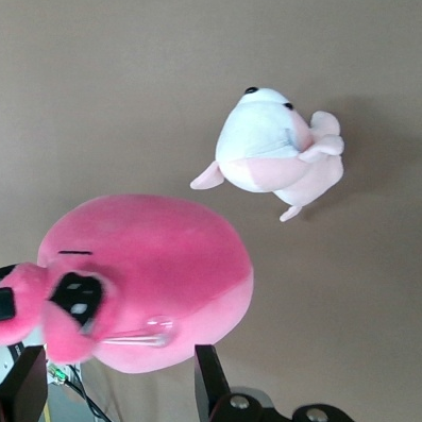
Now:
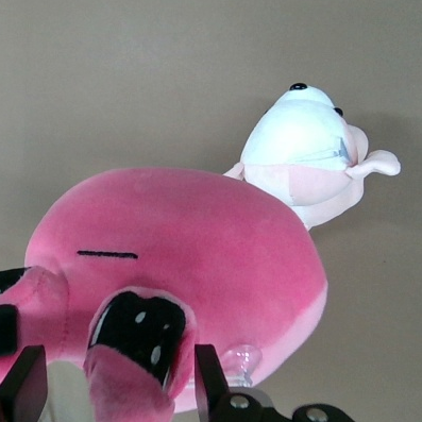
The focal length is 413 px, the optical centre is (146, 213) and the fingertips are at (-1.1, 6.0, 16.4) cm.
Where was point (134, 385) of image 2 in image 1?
[61, 323]
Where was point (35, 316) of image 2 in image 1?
[24, 293]
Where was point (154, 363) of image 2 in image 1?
[79, 313]
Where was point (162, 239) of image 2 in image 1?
[110, 242]
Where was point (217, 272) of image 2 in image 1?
[143, 264]
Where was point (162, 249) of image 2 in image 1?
[108, 248]
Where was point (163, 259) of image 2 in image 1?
[107, 255]
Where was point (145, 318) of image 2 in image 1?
[79, 287]
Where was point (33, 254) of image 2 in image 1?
[39, 254]
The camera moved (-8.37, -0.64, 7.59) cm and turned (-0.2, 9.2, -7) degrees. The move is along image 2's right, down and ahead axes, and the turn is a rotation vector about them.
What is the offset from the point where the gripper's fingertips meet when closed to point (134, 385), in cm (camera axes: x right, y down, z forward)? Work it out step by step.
Same point in image 1: (61, 323)
Lens distortion: small
Corrected for the turn = (61, 323) rotated by (0.2, -9.2, 7) degrees = (-25, 311)
Parallax in x = -25 - 134 = -159 px
Pixels from centre = -25 - 146 = -171 px
Depth = (focal length · move right - pixels from centre · move ahead) / parallax = (413 · (-8.37) - (-171) · 7.59) / (-159) = (-3456.81 - (-1297.89)) / (-159) = -2158.92 / (-159) = 13.6 cm
Right of the camera = (x - centre x) · depth / focal length = (134 - 146) · 13.6 / 413 = -0.4 cm
Down from the camera = (y - centre y) · depth / focal length = (385 - 213) · 13.6 / 413 = 5.7 cm
Offset = (right, down, depth) - fingertips = (-0.4, 5.7, 13.6) - (-1.1, 6.0, 16.4) = (0.7, -0.3, -2.8) cm
Between the fingers? maybe
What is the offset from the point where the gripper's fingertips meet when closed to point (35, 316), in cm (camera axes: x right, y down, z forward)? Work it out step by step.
Same point in image 1: (24, 293)
Lens distortion: small
Corrected for the turn = (24, 293) rotated by (0.2, -9.2, 7) degrees = (-62, 276)
Parallax in x = -62 - 35 = -97 px
Pixels from centre = -62 - 146 = -208 px
Depth = (focal length · move right - pixels from centre · move ahead) / parallax = (413 · (-8.37) - (-208) · 7.59) / (-97) = (-3456.81 - (-1578.72)) / (-97) = -1878.09 / (-97) = 19.4 cm
Right of the camera = (x - centre x) · depth / focal length = (35 - 146) · 19.4 / 413 = -5.2 cm
Down from the camera = (y - centre y) · depth / focal length = (316 - 213) · 19.4 / 413 = 4.8 cm
Offset = (right, down, depth) - fingertips = (-5.2, 4.8, 19.4) - (-1.1, 6.0, 16.4) = (-4.1, -1.2, 3.0) cm
Between the fingers? no
